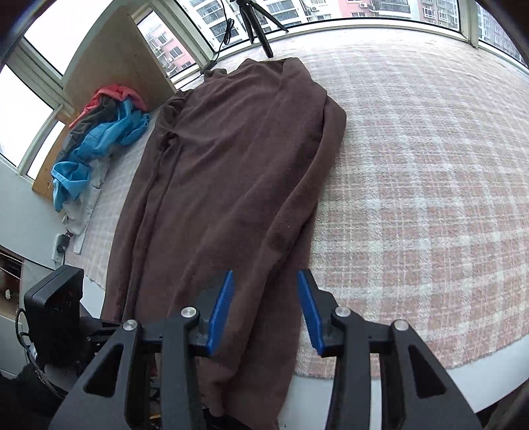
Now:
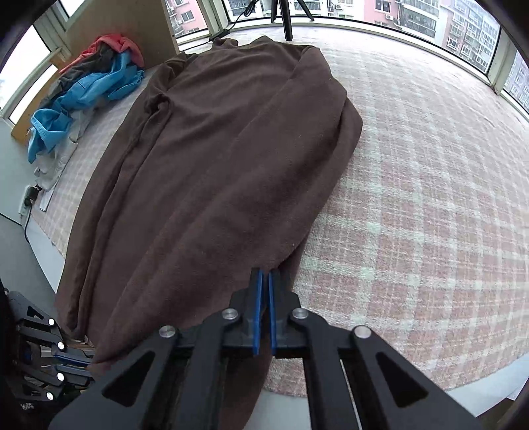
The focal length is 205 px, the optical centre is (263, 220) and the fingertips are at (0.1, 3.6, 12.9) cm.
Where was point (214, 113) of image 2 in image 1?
[219, 137]
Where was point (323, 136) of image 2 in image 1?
[311, 134]
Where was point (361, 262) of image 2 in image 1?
[368, 237]
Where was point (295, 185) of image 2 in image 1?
[294, 182]
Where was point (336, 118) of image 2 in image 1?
[320, 116]
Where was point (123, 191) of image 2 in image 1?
[151, 220]
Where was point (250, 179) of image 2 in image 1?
[259, 186]
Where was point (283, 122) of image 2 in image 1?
[279, 131]
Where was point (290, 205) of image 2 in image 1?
[293, 200]
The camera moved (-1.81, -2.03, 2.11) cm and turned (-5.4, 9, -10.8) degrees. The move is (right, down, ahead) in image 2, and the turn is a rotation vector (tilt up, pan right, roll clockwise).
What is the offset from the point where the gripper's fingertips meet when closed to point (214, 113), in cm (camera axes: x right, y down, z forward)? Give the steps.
Match in image 1: (219, 137)
Lens distortion: too large to triangulate
Depth ≈ 20.5 cm
Right of the camera ≈ -5.5 cm
Down from the camera ≈ -12.2 cm
Offset = (right, down, depth) − fingertips = (-5.5, -12.2, 20.5) − (0.1, 3.6, 12.9) = (-5.6, -15.8, 7.6) cm
Between the fingers? no
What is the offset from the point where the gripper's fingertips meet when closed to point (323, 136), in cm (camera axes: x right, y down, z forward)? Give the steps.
Match in image 1: (311, 134)
Lens distortion: small
Corrected for the turn = (311, 134) rotated by (5.4, -9, 10.8) degrees = (297, 121)
Shift in x = 297 − 323 = -26 px
Pixels from centre = 297 − 263 = 34 px
Depth = (focal length × move right − pixels from centre × move ahead) / shift = (205 × (-1.81) − 34 × 2.11) / (-26) = (-371.05 − 71.74) / (-26) = -442.79 / (-26) = 17.0 cm
Right of the camera ≈ 5.5 cm
Down from the camera ≈ -7.7 cm
Offset = (right, down, depth) − fingertips = (5.5, -7.7, 17.0) − (0.1, 3.6, 12.9) = (5.4, -11.3, 4.1) cm
Between the fingers? no
